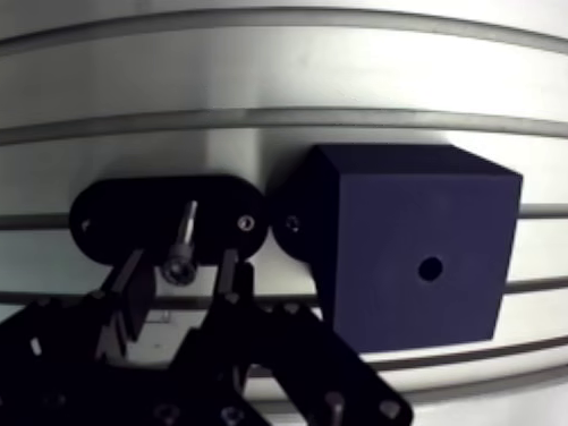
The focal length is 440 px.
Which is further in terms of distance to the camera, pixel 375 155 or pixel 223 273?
pixel 375 155

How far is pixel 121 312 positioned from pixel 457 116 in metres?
0.19

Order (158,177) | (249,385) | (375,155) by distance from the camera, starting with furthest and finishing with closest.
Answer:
(249,385)
(158,177)
(375,155)

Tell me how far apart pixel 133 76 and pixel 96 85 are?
2.0cm

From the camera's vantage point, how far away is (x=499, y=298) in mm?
165

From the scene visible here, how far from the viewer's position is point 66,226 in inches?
8.77

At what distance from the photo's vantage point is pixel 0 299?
23.3cm

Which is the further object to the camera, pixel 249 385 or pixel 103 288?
pixel 249 385

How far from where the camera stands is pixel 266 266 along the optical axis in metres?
0.23

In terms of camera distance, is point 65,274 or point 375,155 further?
point 65,274

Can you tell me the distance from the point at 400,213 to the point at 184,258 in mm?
84

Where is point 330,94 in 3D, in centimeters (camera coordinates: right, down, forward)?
(2.3, -5.8, 20.6)

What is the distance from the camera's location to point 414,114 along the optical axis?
21.6 cm

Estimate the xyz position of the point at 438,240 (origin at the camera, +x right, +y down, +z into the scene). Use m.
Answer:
(0.058, 0.010, 0.156)

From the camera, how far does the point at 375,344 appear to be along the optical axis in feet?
0.55

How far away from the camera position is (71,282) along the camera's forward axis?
0.23 meters

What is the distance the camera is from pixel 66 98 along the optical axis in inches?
7.78

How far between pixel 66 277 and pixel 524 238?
0.896 ft

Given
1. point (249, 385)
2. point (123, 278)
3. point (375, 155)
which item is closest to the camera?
point (123, 278)

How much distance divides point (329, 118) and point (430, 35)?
0.226ft

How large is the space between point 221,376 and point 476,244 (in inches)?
4.40

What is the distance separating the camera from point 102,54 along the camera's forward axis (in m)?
0.19

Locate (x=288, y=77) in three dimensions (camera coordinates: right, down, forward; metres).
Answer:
(0.003, -0.065, 0.203)
